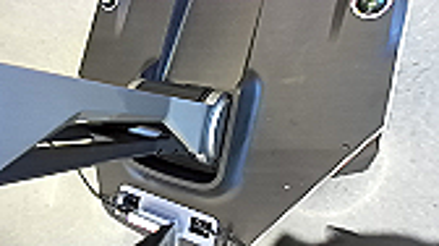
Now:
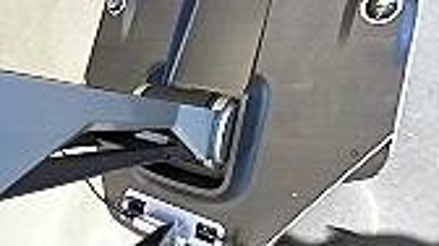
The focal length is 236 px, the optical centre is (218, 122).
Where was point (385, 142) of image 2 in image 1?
[375, 136]
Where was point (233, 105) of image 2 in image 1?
[226, 100]
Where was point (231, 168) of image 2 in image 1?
[222, 164]
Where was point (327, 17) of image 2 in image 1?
[319, 11]
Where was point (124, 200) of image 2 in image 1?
[118, 195]
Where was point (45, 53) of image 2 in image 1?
[39, 49]
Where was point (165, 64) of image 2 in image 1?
[160, 58]
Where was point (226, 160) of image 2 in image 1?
[218, 156]
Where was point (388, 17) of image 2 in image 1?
[377, 11]
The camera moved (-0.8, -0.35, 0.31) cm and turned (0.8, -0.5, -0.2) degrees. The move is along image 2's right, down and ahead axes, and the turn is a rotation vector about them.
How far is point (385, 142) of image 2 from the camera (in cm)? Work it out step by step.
Match in image 1: (375, 136)
Lens distortion: small
Corrected for the turn = (375, 136) rotated by (-0.8, 0.5, 0.2) degrees = (378, 140)
Shift in x = 378 − 385 = -7 px, too small to triangulate
Depth by eye ≈ 34.0 cm
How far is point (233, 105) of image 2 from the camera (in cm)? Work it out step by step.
Match in image 1: (226, 100)
Lens distortion: small
Corrected for the turn = (226, 100) rotated by (-0.8, 0.5, 0.2) degrees = (228, 103)
Shift in x = 228 − 233 = -5 px, too small to triangulate
Depth by eye ≈ 37.0 cm
